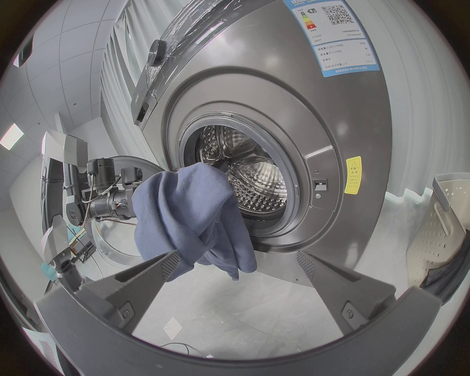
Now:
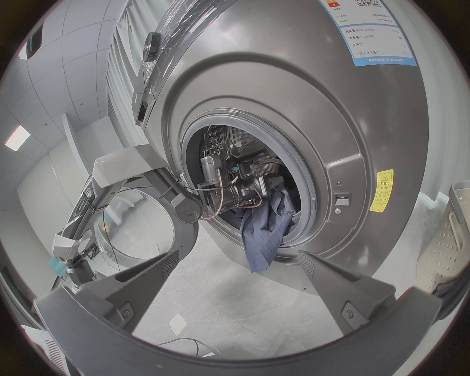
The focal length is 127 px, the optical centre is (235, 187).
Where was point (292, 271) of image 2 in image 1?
[283, 261]
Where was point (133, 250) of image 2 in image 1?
[129, 248]
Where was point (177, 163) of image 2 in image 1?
[174, 161]
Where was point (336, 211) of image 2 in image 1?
[317, 196]
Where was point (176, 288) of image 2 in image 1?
[171, 287]
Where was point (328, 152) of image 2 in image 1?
[305, 146]
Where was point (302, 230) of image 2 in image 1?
[289, 217]
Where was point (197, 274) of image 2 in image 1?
[191, 272]
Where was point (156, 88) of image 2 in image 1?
[159, 91]
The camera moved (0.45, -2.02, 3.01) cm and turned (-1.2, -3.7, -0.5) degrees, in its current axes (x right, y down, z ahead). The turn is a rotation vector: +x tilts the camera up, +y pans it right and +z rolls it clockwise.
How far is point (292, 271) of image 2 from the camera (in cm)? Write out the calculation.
In image 1: (283, 261)
Lens distortion: too large to triangulate
Estimated depth: about 30.5 cm
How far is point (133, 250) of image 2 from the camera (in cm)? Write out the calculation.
In image 1: (129, 248)
Lens distortion: too large to triangulate
Estimated depth: about 37.7 cm
